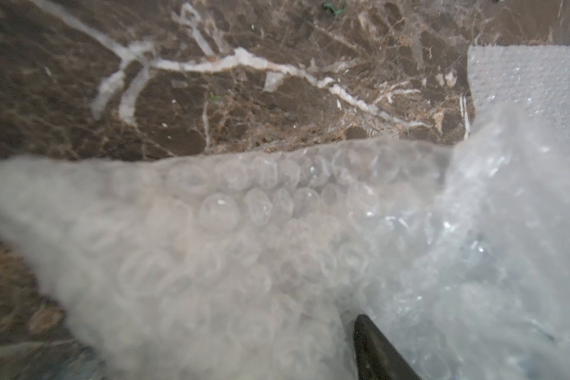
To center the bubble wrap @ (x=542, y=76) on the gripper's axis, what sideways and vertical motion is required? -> Right by 271 mm and up by 91 mm.
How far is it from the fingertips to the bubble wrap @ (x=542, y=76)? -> Around 349 mm.
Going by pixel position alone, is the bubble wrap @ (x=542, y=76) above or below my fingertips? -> Above.
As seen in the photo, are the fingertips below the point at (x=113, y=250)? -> Yes.
